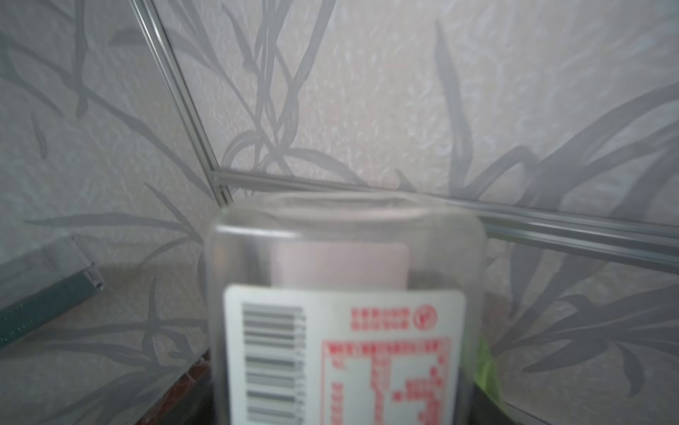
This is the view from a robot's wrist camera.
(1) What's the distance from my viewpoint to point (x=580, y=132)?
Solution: Approximately 23.9cm.
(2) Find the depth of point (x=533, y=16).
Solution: Roughly 22.0cm from the viewpoint.
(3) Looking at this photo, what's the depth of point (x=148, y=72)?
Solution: The camera is 51.9cm from point (x=148, y=72).
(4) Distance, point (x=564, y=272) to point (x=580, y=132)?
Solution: I get 17.2cm.
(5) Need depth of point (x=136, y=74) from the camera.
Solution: It's roughly 50.3cm from the lens.
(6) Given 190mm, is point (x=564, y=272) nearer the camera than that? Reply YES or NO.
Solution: NO
